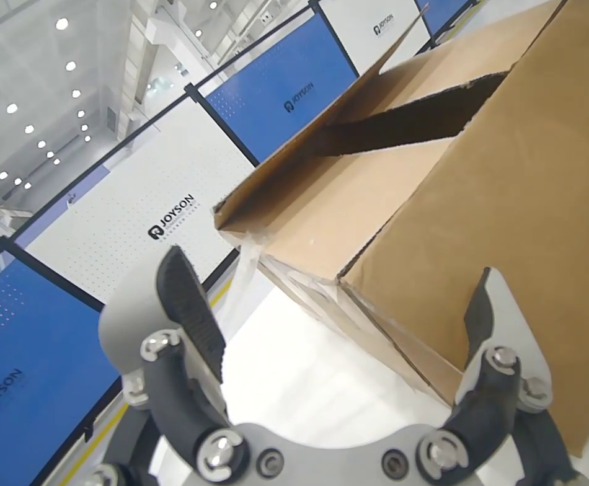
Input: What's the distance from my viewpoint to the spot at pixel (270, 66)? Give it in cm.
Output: 259.7 centimeters
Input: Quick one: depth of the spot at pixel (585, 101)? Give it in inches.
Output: 5.8 inches
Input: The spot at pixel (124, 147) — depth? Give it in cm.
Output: 210.2 centimeters
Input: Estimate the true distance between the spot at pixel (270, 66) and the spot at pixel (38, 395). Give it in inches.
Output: 114.3 inches
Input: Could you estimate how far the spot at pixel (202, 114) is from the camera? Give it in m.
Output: 2.345 meters
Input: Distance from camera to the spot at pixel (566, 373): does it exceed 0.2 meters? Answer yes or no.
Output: No
